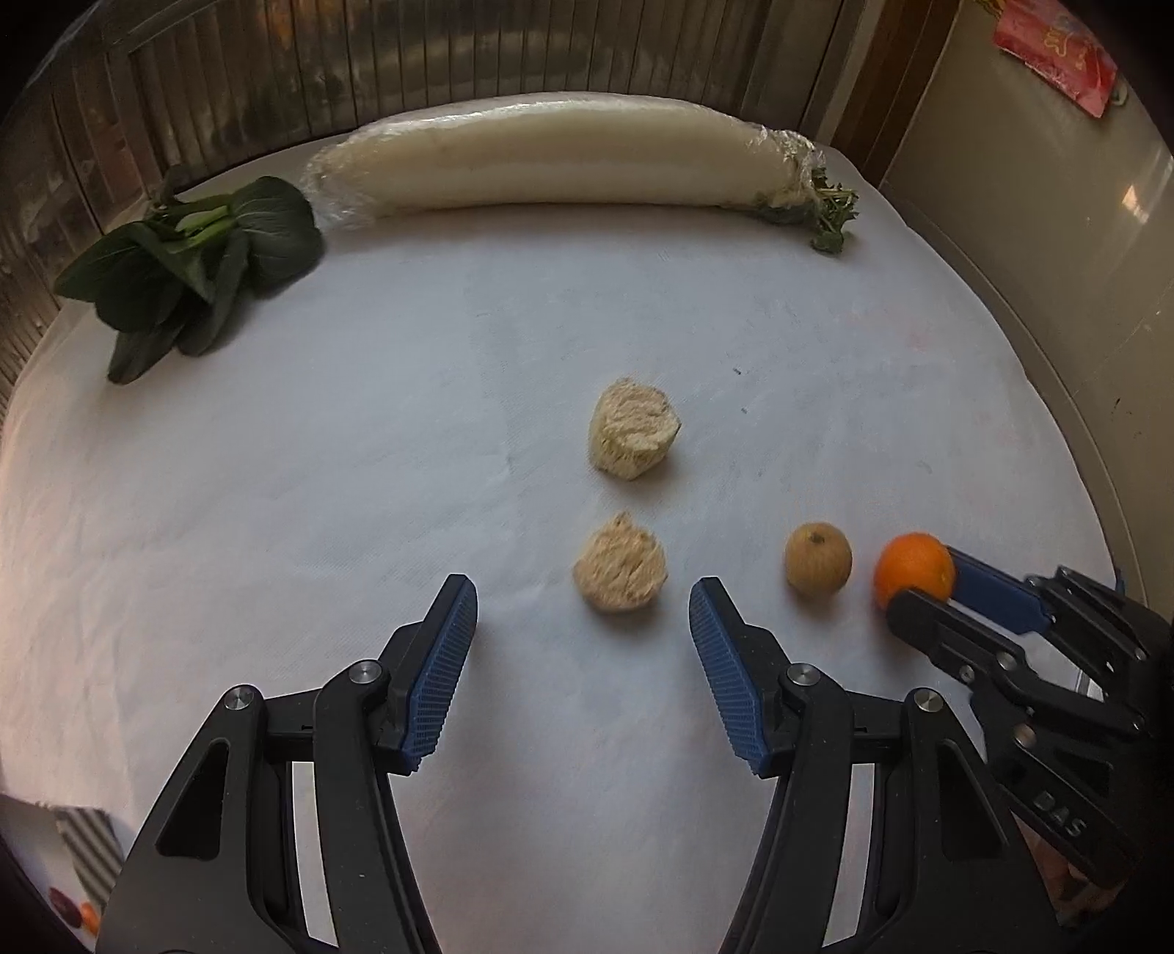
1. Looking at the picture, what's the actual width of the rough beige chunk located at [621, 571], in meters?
0.026 m
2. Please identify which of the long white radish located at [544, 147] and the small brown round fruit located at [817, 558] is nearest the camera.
The small brown round fruit
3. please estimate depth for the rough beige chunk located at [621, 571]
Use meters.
0.125 m
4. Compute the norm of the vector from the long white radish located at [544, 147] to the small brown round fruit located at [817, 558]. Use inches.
8.7 in
